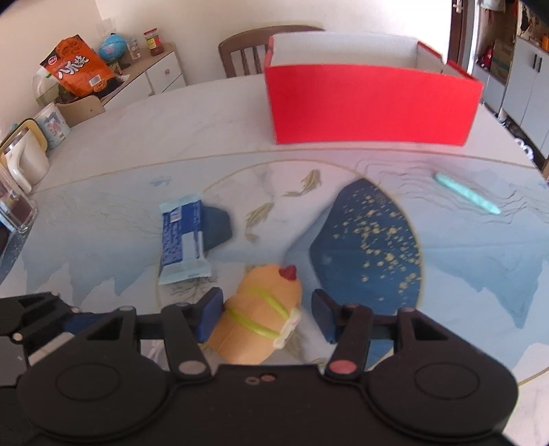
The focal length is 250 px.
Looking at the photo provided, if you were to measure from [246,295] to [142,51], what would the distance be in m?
1.32

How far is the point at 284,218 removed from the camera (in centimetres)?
24.6

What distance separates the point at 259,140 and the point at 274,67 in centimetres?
11.6

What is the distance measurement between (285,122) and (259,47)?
88.8cm

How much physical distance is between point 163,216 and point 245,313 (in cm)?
17.6

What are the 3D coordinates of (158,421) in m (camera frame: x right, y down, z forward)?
(-0.022, 0.037, 0.037)

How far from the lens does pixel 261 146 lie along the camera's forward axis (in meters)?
0.32

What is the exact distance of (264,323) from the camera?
12.0cm

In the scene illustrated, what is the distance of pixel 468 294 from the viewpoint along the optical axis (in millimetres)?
169

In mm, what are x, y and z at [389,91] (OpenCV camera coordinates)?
(137, -160, 232)

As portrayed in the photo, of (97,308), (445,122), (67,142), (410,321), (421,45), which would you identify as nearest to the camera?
(410,321)

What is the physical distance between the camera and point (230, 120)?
376mm

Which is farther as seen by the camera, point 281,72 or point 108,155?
point 108,155

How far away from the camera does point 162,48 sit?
87.0 centimetres

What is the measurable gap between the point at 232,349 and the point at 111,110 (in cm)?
74.8

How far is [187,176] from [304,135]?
15.5 cm

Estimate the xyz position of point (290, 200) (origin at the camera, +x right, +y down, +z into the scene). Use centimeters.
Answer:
(2.3, -3.5, 25.9)

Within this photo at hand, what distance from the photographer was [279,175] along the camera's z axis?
28.2 cm

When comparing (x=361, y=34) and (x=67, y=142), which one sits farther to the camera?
(x=67, y=142)

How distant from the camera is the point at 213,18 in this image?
802 millimetres

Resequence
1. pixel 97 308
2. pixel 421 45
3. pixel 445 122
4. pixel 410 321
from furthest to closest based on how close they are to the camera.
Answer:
pixel 421 45, pixel 445 122, pixel 97 308, pixel 410 321

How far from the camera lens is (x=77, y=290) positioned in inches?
9.11

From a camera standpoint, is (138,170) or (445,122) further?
(138,170)
